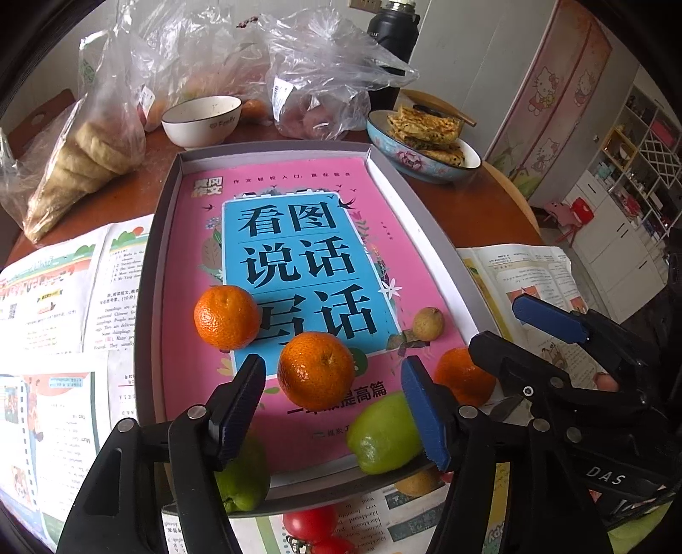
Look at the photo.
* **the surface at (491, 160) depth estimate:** 1.331 meters
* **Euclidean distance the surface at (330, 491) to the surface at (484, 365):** 0.098 meters
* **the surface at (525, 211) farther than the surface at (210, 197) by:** 0.201 meters
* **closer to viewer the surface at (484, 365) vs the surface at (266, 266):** The surface at (484, 365)
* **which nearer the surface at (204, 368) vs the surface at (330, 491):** The surface at (330, 491)
